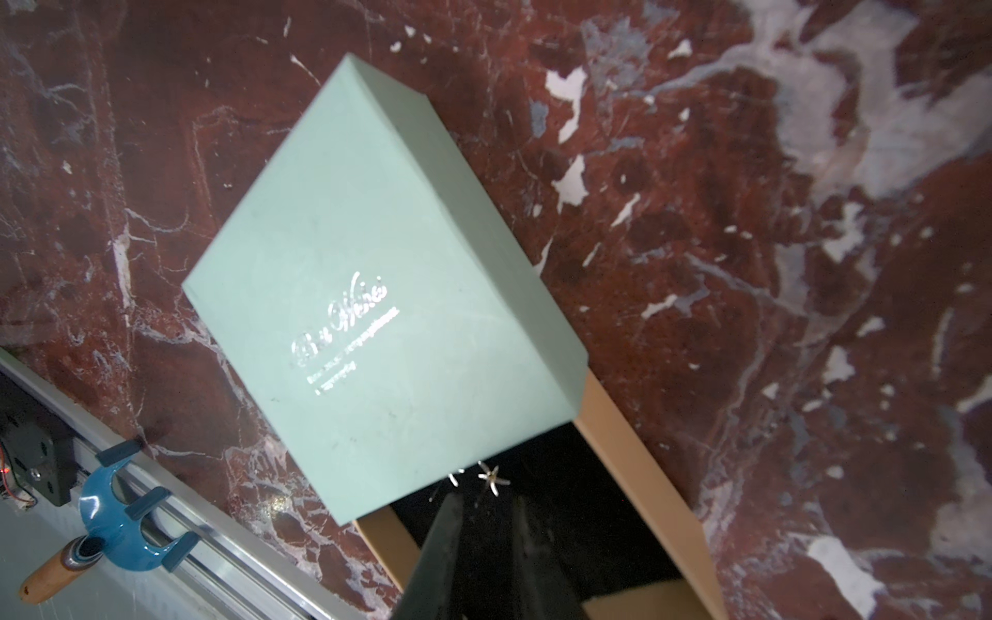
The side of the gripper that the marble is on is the right.
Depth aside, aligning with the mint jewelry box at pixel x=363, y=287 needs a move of 0.032 meters to the left and 0.053 meters up.
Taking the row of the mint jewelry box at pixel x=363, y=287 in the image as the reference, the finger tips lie below it.
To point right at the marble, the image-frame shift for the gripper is up.
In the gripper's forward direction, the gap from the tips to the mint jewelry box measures 0.019 meters.
